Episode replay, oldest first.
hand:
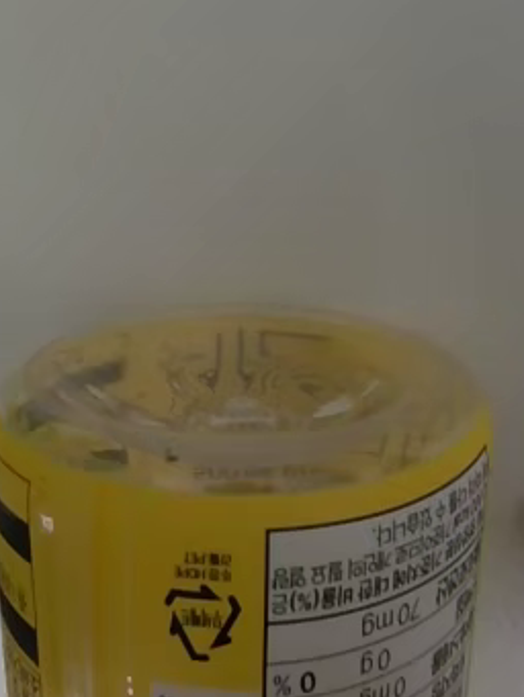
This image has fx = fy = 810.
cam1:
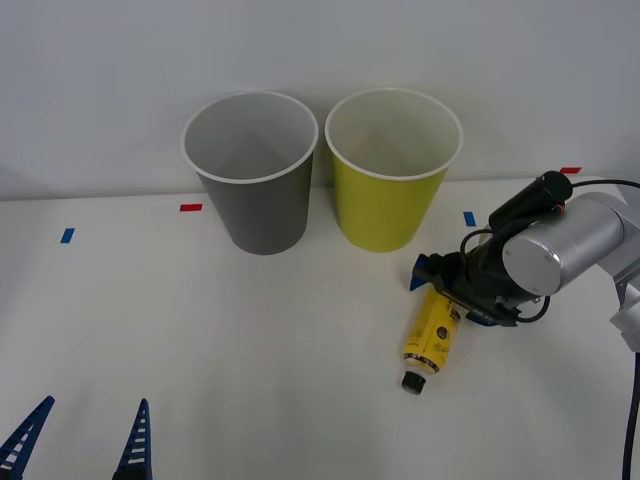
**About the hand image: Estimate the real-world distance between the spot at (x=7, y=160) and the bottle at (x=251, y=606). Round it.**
10 centimeters

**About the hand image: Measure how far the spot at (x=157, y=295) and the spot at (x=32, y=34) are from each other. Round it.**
5 centimeters

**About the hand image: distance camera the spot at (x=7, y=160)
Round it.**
14 centimeters

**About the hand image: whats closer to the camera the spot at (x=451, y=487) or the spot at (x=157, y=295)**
the spot at (x=451, y=487)

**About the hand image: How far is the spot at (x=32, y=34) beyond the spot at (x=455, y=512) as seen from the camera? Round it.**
5 centimeters

